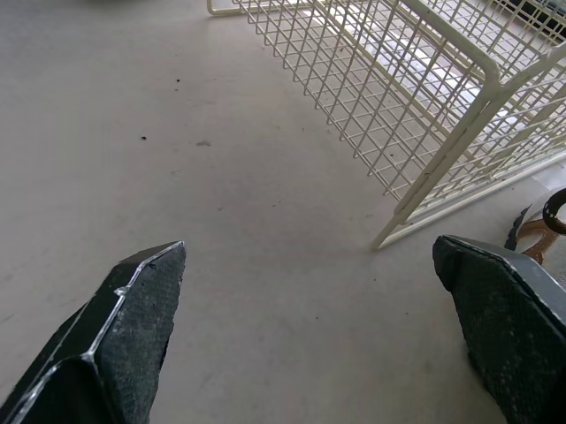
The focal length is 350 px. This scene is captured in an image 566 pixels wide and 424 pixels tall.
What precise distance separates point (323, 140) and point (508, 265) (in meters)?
0.153

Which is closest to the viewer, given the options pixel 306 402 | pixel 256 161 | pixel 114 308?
pixel 114 308

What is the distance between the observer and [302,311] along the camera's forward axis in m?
0.156

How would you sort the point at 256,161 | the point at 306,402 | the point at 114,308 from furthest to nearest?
the point at 256,161 > the point at 306,402 > the point at 114,308

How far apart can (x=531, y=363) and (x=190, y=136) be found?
0.186 meters

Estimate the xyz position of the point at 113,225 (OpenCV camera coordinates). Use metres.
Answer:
(-0.081, 0.005, 0.166)

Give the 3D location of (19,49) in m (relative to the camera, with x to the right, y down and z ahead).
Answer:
(-0.170, -0.108, 0.223)

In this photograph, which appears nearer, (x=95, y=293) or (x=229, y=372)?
(x=95, y=293)

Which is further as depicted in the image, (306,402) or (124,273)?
(306,402)

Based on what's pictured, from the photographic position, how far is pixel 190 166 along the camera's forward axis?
0.625 ft

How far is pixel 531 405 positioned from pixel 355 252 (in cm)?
11.3

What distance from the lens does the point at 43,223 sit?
0.532 ft

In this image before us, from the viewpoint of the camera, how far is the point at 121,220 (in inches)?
6.63

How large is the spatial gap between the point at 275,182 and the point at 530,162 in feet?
0.528

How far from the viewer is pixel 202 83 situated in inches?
8.94

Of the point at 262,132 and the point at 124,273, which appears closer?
the point at 124,273

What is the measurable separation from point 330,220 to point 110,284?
5.06 inches

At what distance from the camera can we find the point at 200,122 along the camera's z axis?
20.8 centimetres

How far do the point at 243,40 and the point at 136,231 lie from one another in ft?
0.559

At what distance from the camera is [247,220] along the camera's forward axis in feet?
0.582

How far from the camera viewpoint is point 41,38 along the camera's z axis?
0.231 m

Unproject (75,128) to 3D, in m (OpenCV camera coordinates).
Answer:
(-0.117, -0.049, 0.194)

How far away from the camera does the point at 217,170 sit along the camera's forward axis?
192 mm
